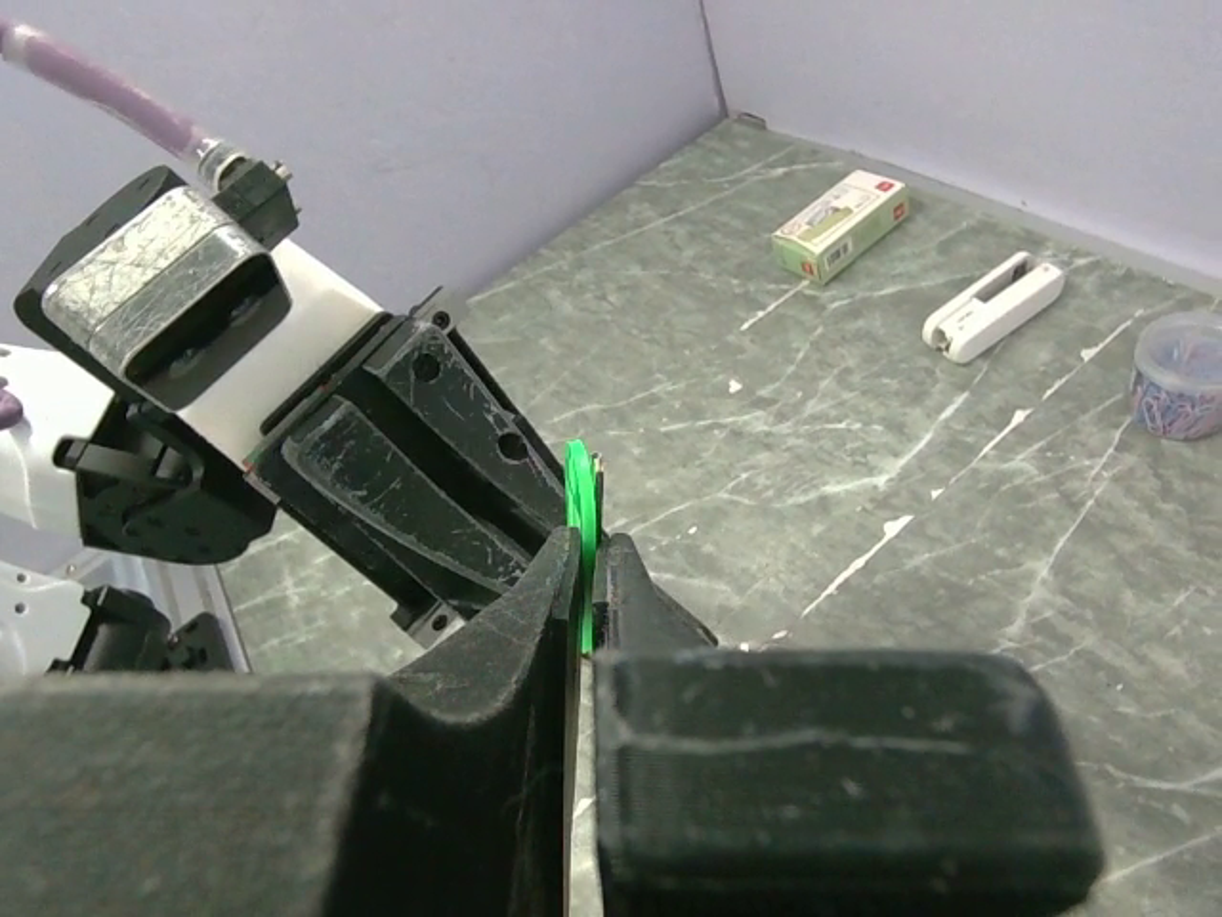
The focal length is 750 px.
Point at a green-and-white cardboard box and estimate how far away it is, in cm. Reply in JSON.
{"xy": [860, 211], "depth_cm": 63.7}
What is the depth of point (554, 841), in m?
0.069
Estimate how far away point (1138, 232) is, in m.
0.573
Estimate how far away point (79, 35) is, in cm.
53.5
